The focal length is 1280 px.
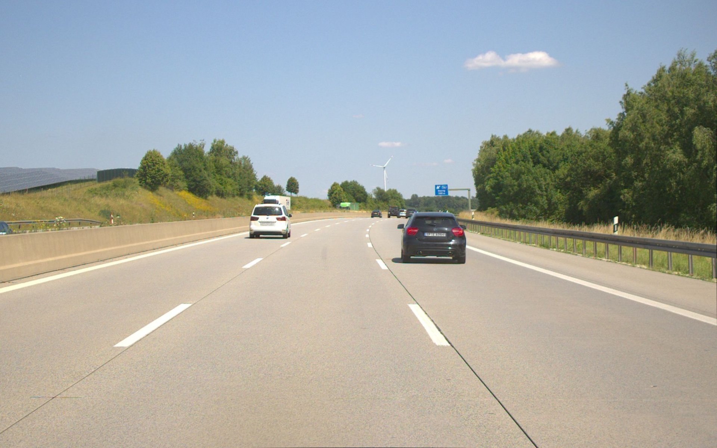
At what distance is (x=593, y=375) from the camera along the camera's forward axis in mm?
11652

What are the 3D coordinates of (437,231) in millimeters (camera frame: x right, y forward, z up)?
(2134, 33638, -305)

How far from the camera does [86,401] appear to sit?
9.88 m

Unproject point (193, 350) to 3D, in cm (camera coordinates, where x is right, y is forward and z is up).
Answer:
(-170, 1339, -136)

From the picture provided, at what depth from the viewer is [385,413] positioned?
30.9ft

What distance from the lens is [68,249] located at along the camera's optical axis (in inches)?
1188

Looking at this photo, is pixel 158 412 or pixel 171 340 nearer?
pixel 158 412

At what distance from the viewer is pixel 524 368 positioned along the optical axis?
12.2 m

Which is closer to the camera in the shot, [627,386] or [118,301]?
[627,386]

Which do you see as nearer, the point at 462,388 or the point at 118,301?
the point at 462,388

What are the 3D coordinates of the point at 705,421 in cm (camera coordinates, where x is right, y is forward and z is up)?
(249, 911, -143)

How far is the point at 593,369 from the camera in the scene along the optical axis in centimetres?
1206

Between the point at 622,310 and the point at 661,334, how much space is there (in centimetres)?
365

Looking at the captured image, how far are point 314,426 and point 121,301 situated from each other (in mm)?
11234

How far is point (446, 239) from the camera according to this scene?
111 feet

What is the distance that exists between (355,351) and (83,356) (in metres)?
2.82

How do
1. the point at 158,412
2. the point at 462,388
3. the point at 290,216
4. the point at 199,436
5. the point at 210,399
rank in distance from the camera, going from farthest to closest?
1. the point at 290,216
2. the point at 462,388
3. the point at 210,399
4. the point at 158,412
5. the point at 199,436

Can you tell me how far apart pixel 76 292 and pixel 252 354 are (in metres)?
9.41

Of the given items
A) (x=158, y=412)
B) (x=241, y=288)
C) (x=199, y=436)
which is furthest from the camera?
(x=241, y=288)

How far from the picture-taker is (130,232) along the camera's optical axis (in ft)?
127

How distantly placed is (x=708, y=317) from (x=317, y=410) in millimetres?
10029

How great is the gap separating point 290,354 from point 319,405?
11.4 feet

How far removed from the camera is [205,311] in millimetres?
18213
